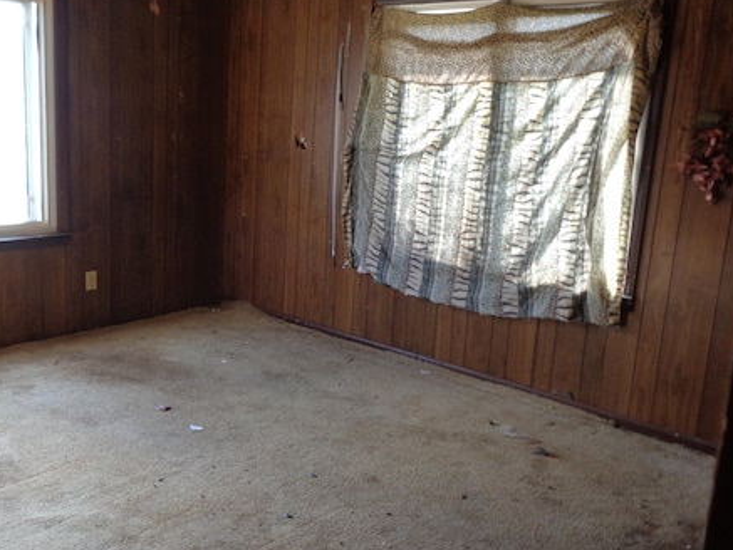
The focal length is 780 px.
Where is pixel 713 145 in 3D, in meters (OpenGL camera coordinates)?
(1.39, 0.52, -3.23)

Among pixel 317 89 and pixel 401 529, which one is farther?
pixel 317 89

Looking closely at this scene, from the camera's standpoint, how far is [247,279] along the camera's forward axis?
5.29 metres

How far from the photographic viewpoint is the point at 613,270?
363 cm

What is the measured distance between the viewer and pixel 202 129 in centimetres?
508

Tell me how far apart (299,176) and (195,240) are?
89 cm

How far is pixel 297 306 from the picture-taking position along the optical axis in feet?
16.4

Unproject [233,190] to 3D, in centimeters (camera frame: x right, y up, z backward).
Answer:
(-90, 58, -524)

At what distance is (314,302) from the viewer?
4909 millimetres

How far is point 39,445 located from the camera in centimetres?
304

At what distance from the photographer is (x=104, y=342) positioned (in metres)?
4.43

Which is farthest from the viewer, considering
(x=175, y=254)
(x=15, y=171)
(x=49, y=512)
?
(x=175, y=254)

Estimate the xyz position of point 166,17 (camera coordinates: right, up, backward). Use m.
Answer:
(-1.23, 1.59, -4.73)

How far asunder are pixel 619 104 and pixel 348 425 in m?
1.87

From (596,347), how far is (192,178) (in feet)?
9.15

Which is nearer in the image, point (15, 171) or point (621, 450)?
point (621, 450)

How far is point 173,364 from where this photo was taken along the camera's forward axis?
13.6ft

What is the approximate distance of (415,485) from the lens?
2.96 metres

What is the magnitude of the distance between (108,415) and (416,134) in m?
2.16

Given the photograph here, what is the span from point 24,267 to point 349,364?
191cm

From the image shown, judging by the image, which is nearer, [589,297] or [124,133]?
[589,297]

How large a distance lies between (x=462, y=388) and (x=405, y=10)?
204 cm

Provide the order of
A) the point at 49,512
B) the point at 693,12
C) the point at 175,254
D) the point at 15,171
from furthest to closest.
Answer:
1. the point at 175,254
2. the point at 15,171
3. the point at 693,12
4. the point at 49,512
